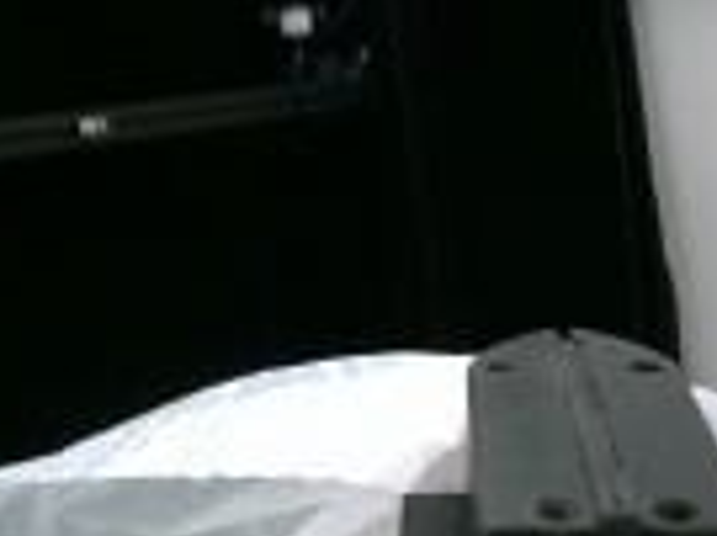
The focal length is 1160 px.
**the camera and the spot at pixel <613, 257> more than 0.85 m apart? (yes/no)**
yes

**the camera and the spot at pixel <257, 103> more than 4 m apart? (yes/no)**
no

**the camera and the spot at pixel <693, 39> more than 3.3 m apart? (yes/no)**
no

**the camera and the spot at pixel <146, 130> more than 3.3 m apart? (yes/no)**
no

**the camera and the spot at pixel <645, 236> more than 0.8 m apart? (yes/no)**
yes

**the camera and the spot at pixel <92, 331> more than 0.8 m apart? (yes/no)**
yes

